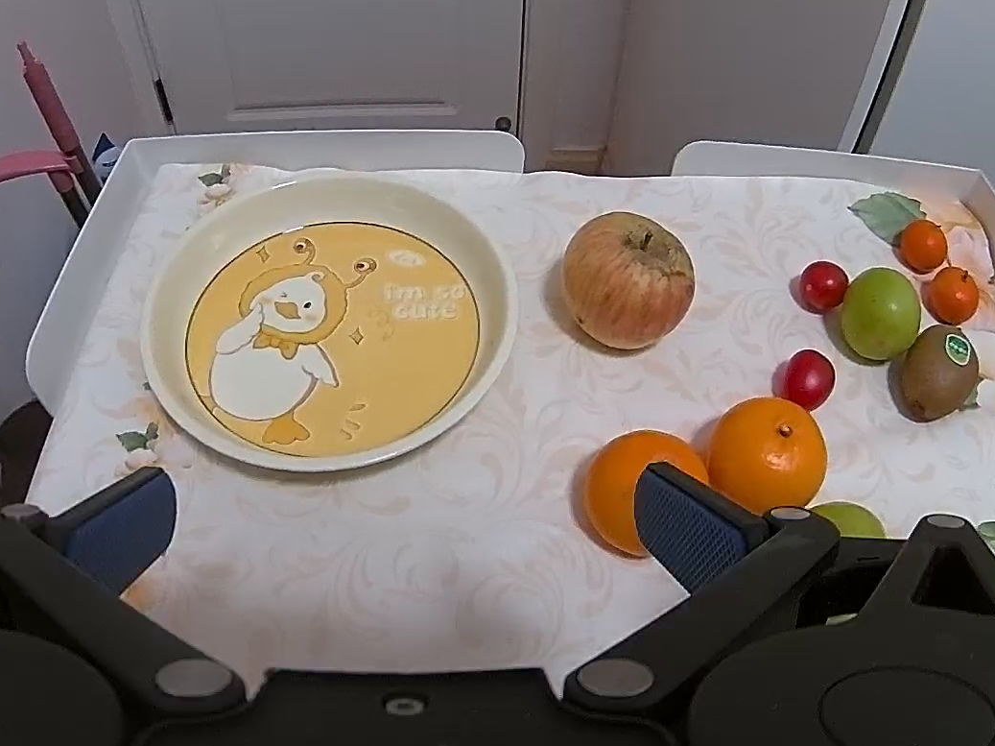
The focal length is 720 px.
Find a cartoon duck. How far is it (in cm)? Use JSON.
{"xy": [267, 367], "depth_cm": 38.0}
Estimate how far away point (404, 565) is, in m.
0.312
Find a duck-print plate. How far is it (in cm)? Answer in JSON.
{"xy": [330, 319], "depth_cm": 39.9}
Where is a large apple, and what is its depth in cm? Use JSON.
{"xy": [629, 280], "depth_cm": 34.0}
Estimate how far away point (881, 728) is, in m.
0.045
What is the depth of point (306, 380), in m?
0.374
